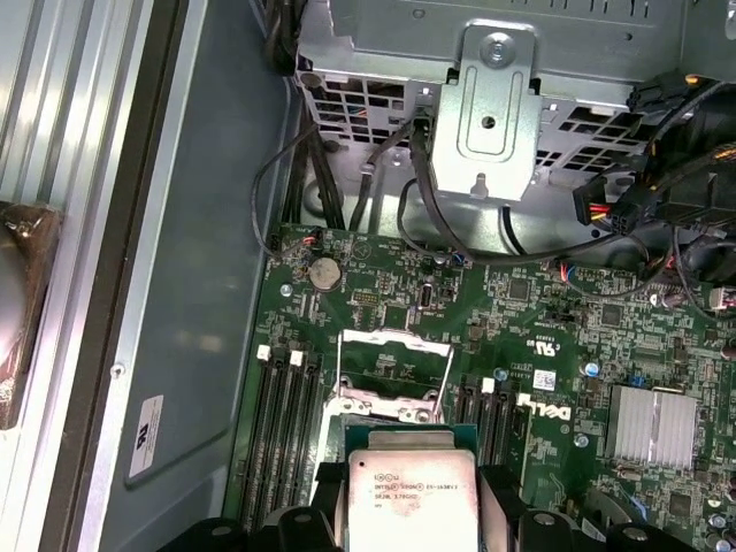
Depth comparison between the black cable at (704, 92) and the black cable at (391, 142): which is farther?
the black cable at (391, 142)
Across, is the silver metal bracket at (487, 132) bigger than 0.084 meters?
no
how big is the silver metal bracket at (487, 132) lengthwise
0.085 meters
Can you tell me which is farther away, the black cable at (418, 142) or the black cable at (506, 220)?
the black cable at (506, 220)
